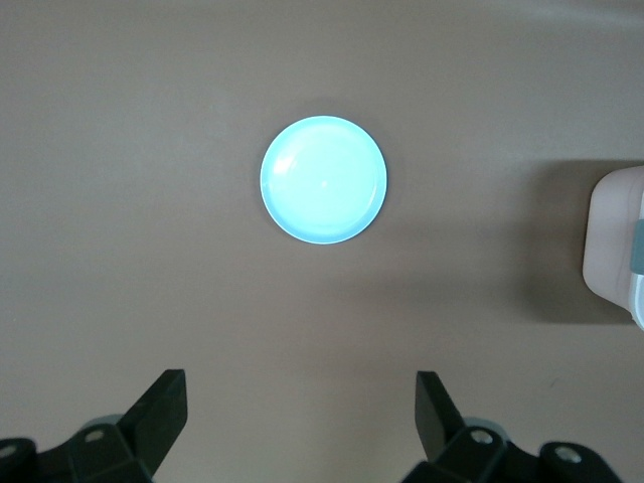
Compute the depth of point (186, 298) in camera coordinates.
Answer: Maybe 61.6 centimeters.
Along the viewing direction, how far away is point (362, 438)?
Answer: Roughly 65.1 centimeters.
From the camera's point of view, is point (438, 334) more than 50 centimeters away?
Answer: yes
